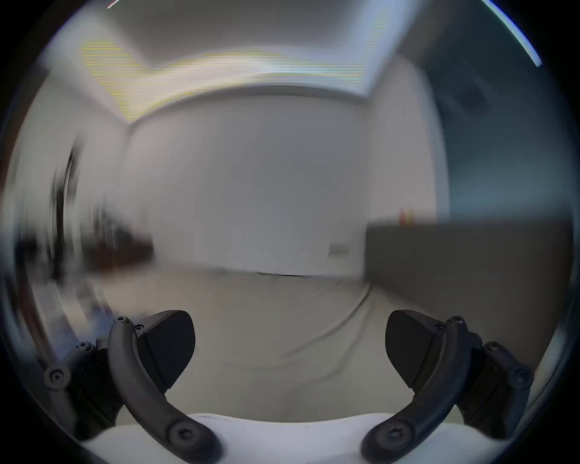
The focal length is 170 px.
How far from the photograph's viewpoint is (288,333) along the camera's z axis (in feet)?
1.96

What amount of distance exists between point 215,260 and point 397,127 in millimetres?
1859

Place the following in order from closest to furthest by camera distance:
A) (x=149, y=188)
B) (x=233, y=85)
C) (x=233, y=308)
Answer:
(x=233, y=308) < (x=233, y=85) < (x=149, y=188)

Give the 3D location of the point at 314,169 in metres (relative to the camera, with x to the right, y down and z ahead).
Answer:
(0.219, -0.562, 1.454)

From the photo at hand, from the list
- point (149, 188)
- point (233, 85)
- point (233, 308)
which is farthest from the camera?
point (149, 188)

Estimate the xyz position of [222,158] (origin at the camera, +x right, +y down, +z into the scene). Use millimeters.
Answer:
(-655, -725, 1503)

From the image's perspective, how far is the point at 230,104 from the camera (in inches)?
58.10

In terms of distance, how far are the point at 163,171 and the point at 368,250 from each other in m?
2.34

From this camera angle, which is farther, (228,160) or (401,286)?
(228,160)

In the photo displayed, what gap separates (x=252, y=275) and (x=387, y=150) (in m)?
1.48

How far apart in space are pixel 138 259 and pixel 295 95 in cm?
248.3

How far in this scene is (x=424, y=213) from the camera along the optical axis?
71.9 cm

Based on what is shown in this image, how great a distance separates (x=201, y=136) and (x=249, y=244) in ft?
4.21

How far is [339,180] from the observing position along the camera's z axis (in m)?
1.44

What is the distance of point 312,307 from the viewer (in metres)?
0.80

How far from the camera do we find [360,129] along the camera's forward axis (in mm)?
1405

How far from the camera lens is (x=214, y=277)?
1.43 m

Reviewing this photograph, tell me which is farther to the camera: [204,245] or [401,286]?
[204,245]

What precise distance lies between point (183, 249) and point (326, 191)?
5.070ft

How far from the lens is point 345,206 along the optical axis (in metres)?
1.45

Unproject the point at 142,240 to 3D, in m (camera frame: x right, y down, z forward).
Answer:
(-1.827, 0.097, 1.625)

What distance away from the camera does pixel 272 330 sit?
0.62m

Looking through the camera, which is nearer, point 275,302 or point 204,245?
point 275,302
